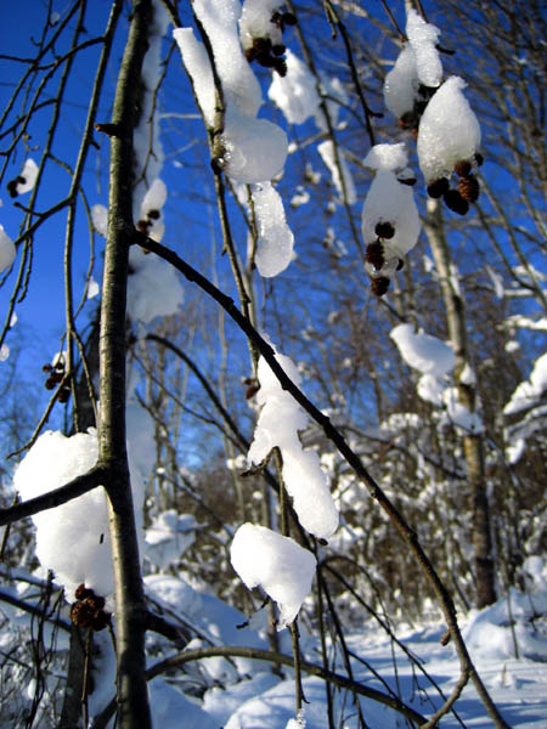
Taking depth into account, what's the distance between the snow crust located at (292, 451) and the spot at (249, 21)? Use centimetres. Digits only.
30.6

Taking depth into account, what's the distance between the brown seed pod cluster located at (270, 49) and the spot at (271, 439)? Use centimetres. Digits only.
28.3

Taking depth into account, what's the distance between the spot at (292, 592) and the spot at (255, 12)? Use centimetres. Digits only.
39.1

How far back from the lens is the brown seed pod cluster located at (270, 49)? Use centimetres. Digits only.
47.4

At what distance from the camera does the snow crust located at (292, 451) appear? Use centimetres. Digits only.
40.8

